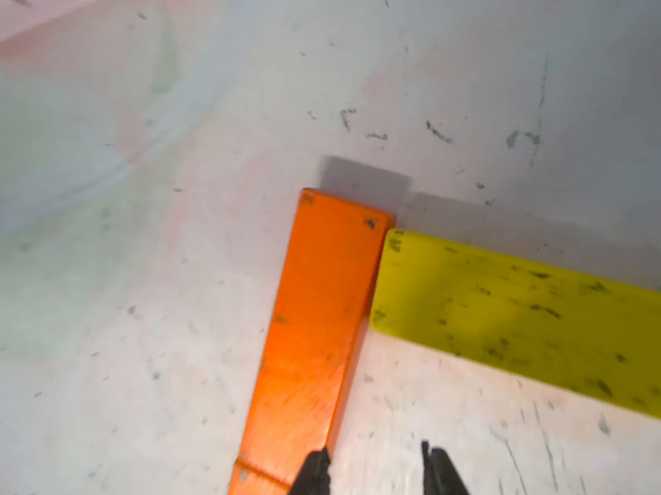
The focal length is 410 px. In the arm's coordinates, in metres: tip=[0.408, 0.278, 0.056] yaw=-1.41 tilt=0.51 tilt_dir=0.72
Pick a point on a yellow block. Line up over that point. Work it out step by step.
Yellow block: at (632, 346)
Spot straight below the gripper: (405, 393)
Gap right in the image ≈ 0.062 m
Gap up in the image ≈ 0.024 m
Image right, in the arm's axes = (cos(yaw), sin(yaw)) = (cos(-1.41), sin(-1.41)) = (0.160, -0.987)
Image up, in the arm's axes = (-sin(yaw), cos(yaw)) = (0.987, 0.160)
Move = gap right * image right + gap up * image up = 0.062 * (0.160, -0.987) + 0.024 * (0.987, 0.160) = (0.034, -0.057) m
New position = tip + move = (0.408, 0.278) + (0.034, -0.057) = (0.442, 0.221) m
Length of the move = sqrt(0.034^2 + (-0.057)^2) = 0.066 m
Already lined up (within 0.02 m)? 0.066 >= 0.02, so no
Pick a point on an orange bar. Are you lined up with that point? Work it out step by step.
Orange bar: at (338, 230)
Spot straight below the gripper: (405, 393)
Gap right in the image ≈ -0.017 m
Gap up in the image ≈ 0.050 m
Image right, in the arm's axes = (cos(yaw), sin(yaw)) = (cos(-1.41), sin(-1.41)) = (0.160, -0.987)
Image up, in the arm's axes = (-sin(yaw), cos(yaw)) = (0.987, 0.160)
Move = gap right * image right + gap up * image up = -0.017 * (0.160, -0.987) + 0.050 * (0.987, 0.160) = (0.047, 0.025) m
New position = tip + move = (0.408, 0.278) + (0.047, 0.025) = (0.455, 0.303) m
Length of the move = sqrt(0.047^2 + 0.025^2) = 0.053 m
Lined up (within 0.02 m)? 0.053 >= 0.02, so no
